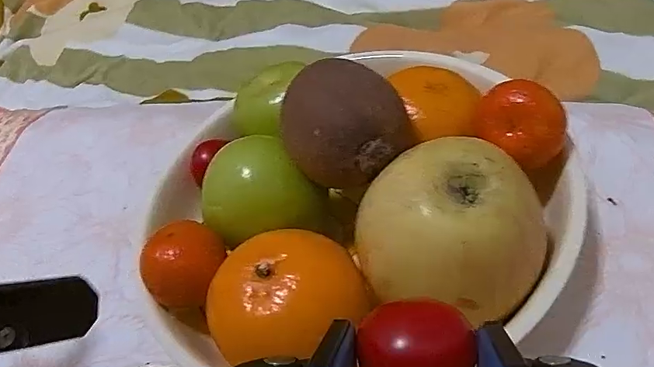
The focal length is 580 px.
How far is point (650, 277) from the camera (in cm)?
23.5
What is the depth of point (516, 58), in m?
0.613
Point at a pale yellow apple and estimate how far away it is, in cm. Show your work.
Position in the image: (448, 223)
Opposite edges: (361, 201), (547, 251)
Apparent size = sqrt((547 - 361)**2 + (251 - 201)**2) = 193 px
Physical size ~ 6.9 cm
Distance = focal length * physical size / apparent size = 580 * 6.9 / 193 = 20.7 cm
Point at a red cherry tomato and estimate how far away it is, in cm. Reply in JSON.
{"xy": [413, 345], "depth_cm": 13.4}
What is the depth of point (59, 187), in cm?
32.8
